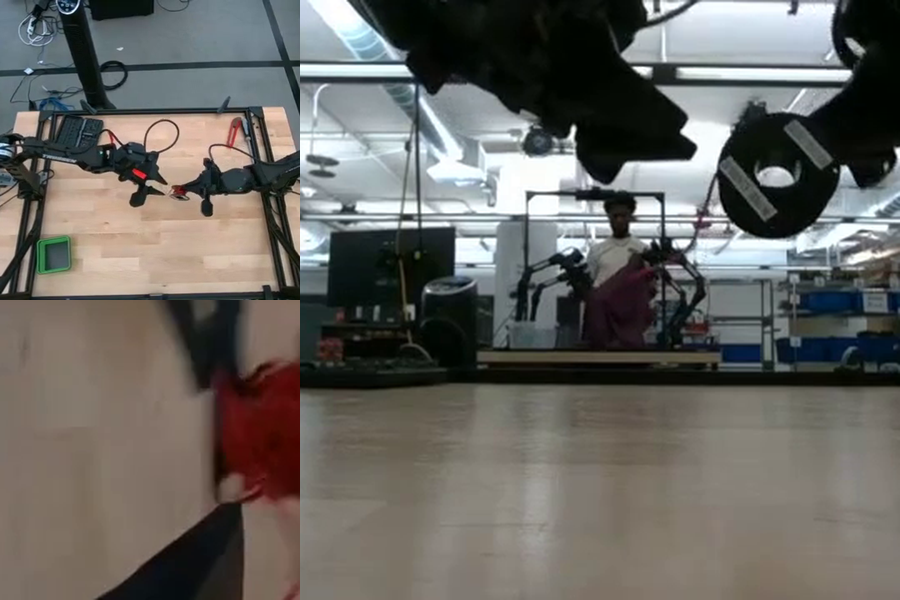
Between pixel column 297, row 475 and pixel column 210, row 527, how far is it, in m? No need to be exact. 0.06 metres.
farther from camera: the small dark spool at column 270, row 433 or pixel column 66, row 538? Pixel column 66, row 538.
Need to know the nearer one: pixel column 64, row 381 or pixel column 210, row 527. Pixel column 210, row 527.
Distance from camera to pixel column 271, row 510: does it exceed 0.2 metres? Yes.
